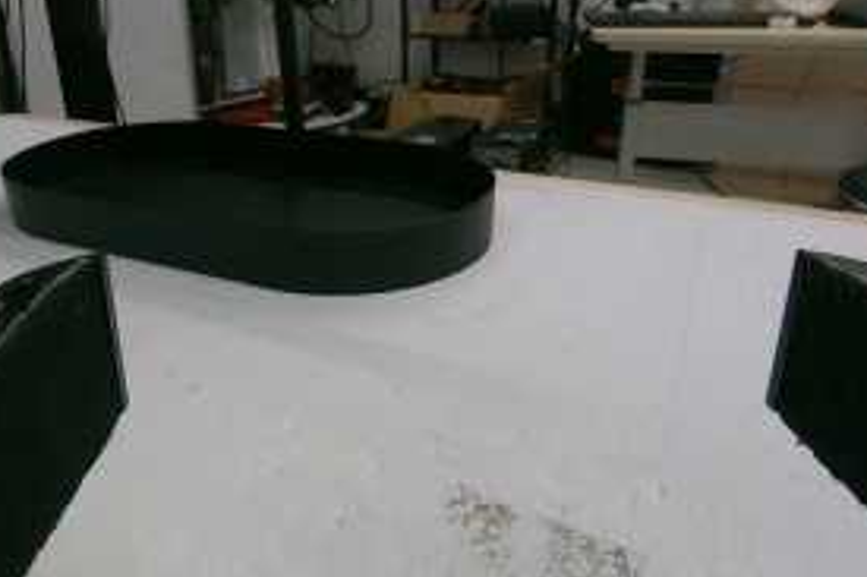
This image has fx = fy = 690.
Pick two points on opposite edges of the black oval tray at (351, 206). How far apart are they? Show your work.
Actual size ≈ 25.6 cm
Edges: (3, 182), (489, 231)
Size in the image = √((489 − 3)² + (231 − 182)²) = 488 px
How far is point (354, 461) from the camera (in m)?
0.199
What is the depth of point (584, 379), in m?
0.235
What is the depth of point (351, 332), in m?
0.268
